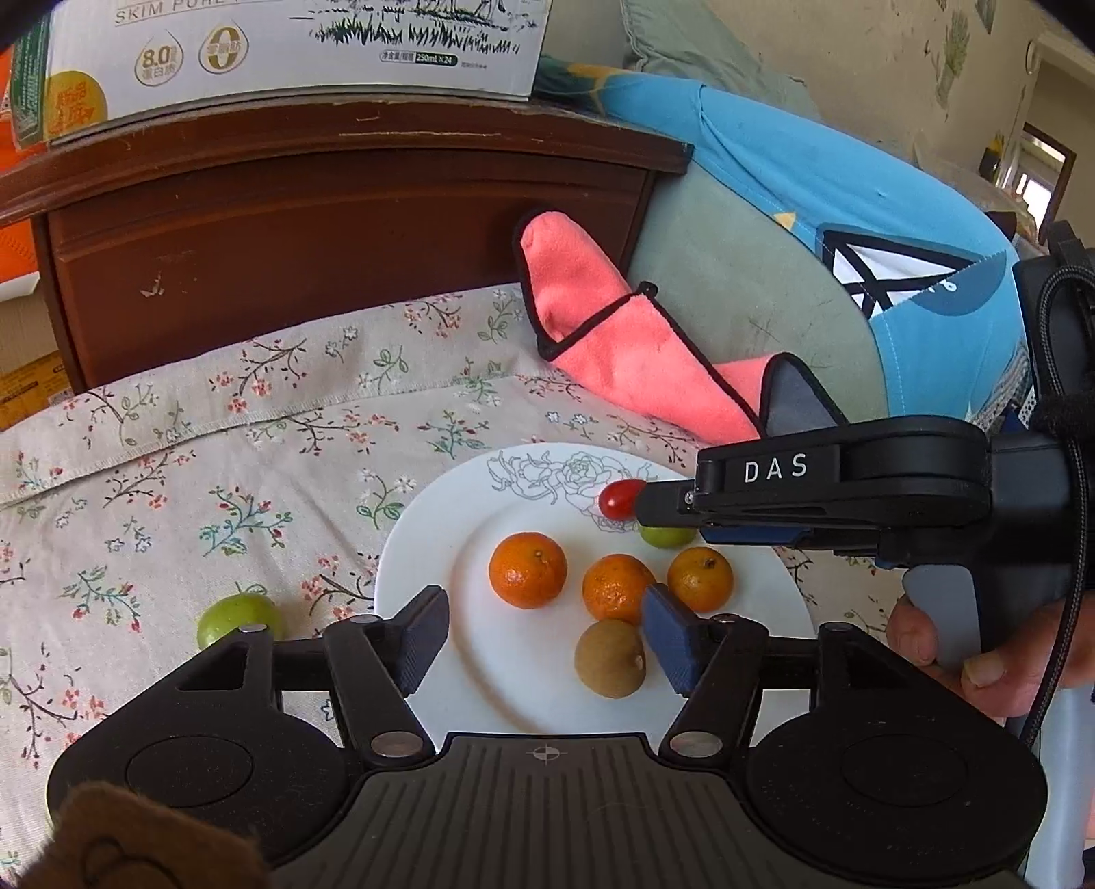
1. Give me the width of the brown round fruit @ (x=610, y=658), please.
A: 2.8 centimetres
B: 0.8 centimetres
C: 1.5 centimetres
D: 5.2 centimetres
A
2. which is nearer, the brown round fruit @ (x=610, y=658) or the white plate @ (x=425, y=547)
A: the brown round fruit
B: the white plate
A
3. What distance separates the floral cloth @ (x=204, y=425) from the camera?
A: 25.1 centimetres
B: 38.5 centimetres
A
